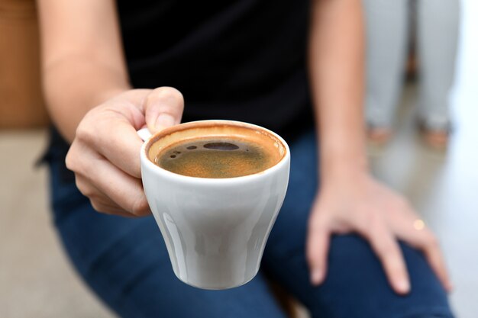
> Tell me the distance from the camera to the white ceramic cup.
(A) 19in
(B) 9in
A
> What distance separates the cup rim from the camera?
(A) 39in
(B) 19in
B
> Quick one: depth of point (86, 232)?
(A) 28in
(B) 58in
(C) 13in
A
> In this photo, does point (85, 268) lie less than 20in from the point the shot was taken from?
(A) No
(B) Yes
A
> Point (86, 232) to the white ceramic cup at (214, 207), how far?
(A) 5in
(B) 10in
B
